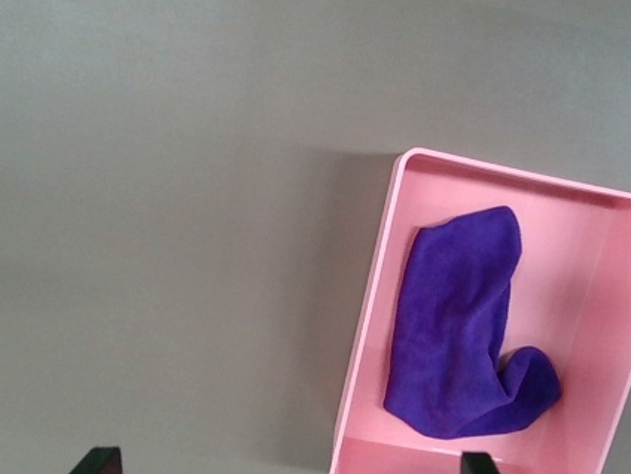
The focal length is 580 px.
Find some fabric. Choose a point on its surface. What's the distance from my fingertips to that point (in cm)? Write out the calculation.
Where the fingertips would meet: pixel (297, 464), depth ≈ 16.4 cm
Fabric: pixel (448, 392), depth ≈ 57.0 cm
Ahead = object depth - fingertip depth = 57.0 - 16.4 = 40.6 cm
Right of the fingertips ≈ 12.3 cm
Down from the fingertips ≈ 7.7 cm
Straight-line distance = √(ahead² + right² + down²) = √(40.6² + 12.3² + 7.7²) = 43.1 cm
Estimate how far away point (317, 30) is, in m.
0.519
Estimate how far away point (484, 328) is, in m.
0.559
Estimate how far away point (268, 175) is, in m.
0.547
